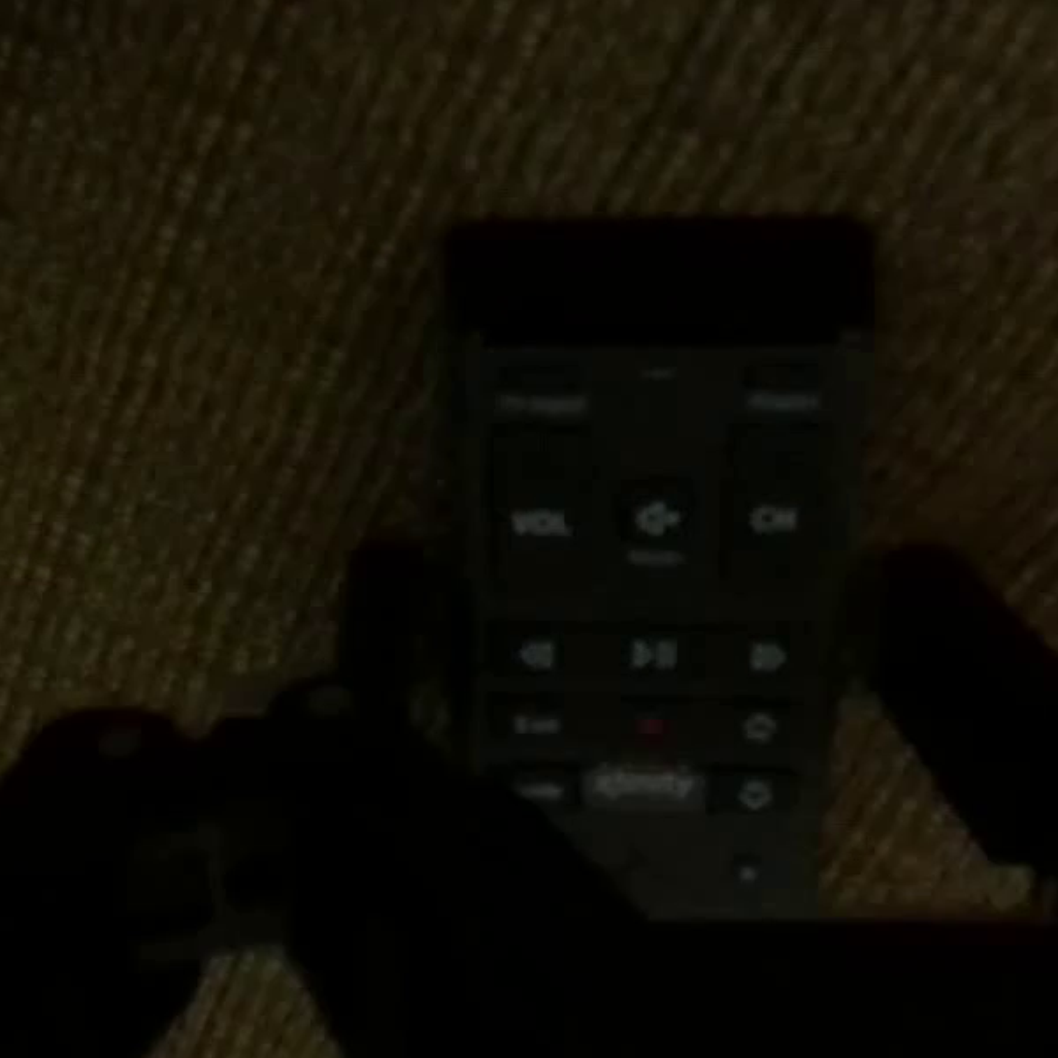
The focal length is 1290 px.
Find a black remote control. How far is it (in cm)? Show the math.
Position in the image: (656, 385)
Edges: (462, 572), (844, 566)
Apparent size = √((844 - 462)² + (572 - 566)²) = 382 px
Real size ≈ 4.2 cm
Depth = focal length × real size / apparent size = 1290 × 4.2 / 382 = 14.2 cm
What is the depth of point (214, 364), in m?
0.157
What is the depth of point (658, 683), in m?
0.147
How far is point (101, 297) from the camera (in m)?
0.157
